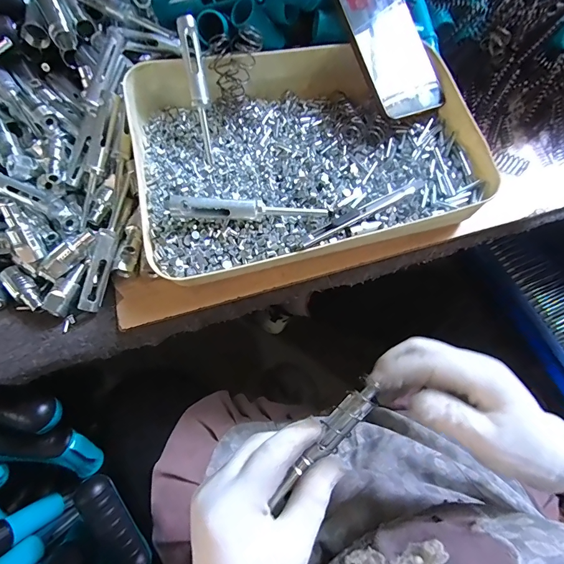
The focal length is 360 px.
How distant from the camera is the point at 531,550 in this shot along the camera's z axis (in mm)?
202

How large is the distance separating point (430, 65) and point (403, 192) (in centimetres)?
15.8

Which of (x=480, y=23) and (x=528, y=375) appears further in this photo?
(x=528, y=375)

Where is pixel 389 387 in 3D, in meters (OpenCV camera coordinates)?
(0.076, 0.075, 0.253)

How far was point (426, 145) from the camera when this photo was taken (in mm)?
365

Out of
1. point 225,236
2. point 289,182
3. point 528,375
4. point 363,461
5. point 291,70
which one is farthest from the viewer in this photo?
point 528,375

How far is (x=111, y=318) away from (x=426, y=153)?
34.6 cm

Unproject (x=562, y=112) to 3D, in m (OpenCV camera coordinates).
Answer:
(0.317, -0.192, 0.403)

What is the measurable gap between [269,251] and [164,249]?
0.09 m

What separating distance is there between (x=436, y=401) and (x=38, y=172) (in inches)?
15.91

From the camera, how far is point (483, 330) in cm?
65.1

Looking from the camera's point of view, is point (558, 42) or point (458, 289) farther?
point (458, 289)

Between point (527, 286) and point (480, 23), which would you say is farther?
point (527, 286)

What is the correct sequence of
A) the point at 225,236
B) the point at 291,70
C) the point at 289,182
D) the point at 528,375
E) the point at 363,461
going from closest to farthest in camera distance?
the point at 225,236 < the point at 289,182 < the point at 291,70 < the point at 363,461 < the point at 528,375

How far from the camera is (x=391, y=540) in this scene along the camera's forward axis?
24.8 cm

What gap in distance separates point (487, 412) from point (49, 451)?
41.7 cm

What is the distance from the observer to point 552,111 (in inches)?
15.87

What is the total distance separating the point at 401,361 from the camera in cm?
25.6

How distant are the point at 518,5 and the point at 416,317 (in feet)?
1.61

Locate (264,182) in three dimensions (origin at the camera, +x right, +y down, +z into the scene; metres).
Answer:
(-0.017, -0.093, 0.334)

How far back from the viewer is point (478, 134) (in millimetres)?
345

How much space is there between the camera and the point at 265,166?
347mm

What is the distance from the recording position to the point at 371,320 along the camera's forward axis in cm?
73.9
